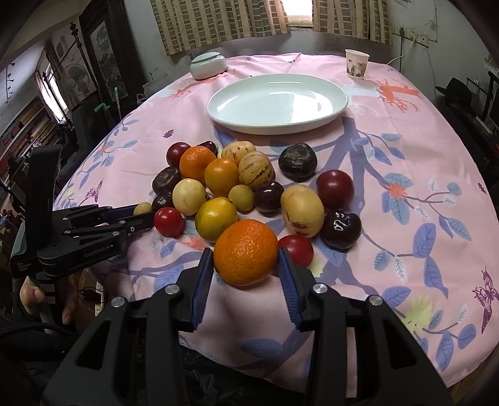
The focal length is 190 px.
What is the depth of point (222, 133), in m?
0.302
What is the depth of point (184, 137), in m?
0.321
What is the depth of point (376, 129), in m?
0.241
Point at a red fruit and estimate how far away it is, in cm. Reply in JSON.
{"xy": [300, 250], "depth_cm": 13.4}
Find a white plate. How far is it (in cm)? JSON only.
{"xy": [276, 103], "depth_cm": 32.8}
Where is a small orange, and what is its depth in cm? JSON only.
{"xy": [245, 253], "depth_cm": 10.7}
